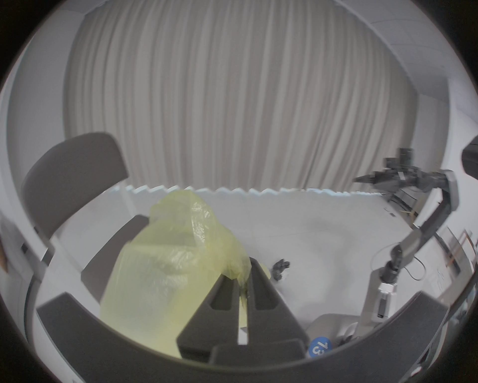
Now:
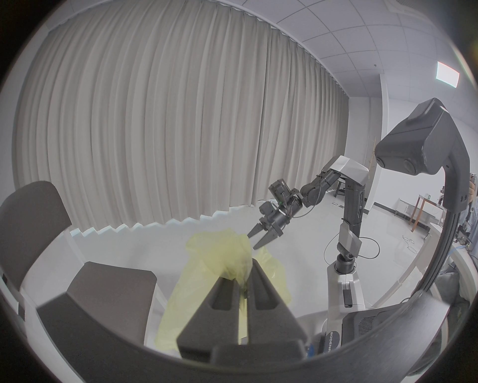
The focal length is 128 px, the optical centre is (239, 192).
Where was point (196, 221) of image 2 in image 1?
[245, 193]
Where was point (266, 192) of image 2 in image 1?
[323, 178]
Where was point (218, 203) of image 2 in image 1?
[271, 181]
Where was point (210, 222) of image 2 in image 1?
[258, 198]
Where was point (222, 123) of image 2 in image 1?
[286, 98]
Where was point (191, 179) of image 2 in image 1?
[247, 152]
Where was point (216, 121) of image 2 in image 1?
[280, 96]
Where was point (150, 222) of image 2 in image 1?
[201, 188]
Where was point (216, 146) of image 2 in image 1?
[277, 121]
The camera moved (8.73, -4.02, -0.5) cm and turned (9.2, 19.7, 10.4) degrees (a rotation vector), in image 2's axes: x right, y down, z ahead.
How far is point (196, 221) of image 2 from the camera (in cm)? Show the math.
Match in image 1: (245, 193)
Lens distortion: small
With the camera's turn undone = (245, 193) rotated by (-9.2, -19.7, -10.4) degrees = (202, 217)
Disparity in x = 202 − 196 = 6 px, too small to triangulate
Estimated depth ≈ 144.5 cm
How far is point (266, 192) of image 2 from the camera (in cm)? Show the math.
Match in image 1: (323, 178)
Lens distortion: too large to triangulate
Estimated depth ≈ 189.4 cm
